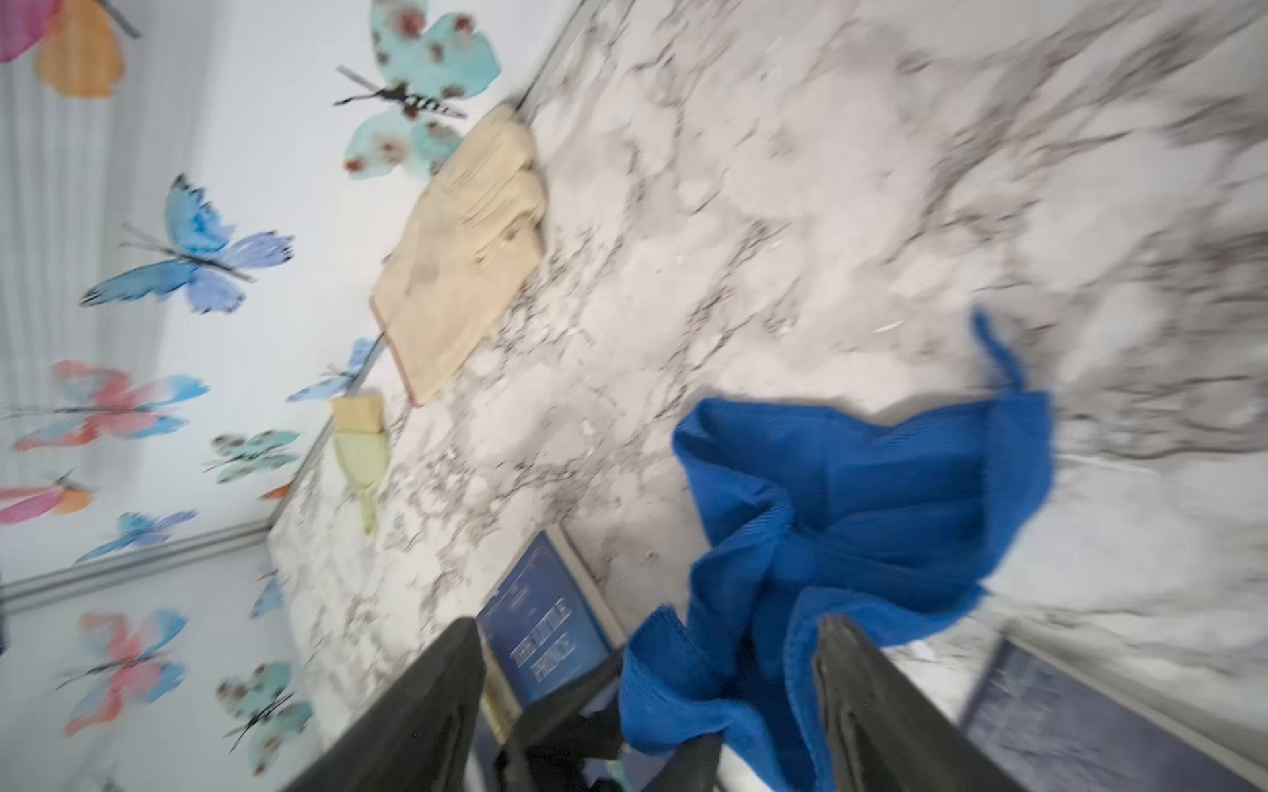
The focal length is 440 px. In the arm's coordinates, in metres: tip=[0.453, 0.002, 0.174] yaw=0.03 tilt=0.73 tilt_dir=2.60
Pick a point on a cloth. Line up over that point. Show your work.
Cloth: at (856, 501)
Going straight down, the gripper lands at: (827, 480)
Offset right in the picture ~ 0.013 m
Offset up in the picture ~ -0.007 m
Picture right, in the arm's axes = (cos(yaw), sin(yaw)) = (cos(0.03), sin(0.03)) = (1.000, 0.030)
Picture up, in the arm's axes = (-sin(yaw), cos(yaw)) = (-0.030, 1.000)
Move = offset right * picture right + offset up * picture up = 0.013 * (1.000, 0.030) + (-0.007) * (-0.030, 1.000) = (0.013, -0.007) m
Goal = tip + move = (0.453, 0.002) + (0.013, -0.007) = (0.466, -0.005) m
Distance to move = sqrt(0.013**2 + (-0.007)**2) = 0.015 m
Lined up already (within 0.02 m)? 0.015 < 0.02, so yes
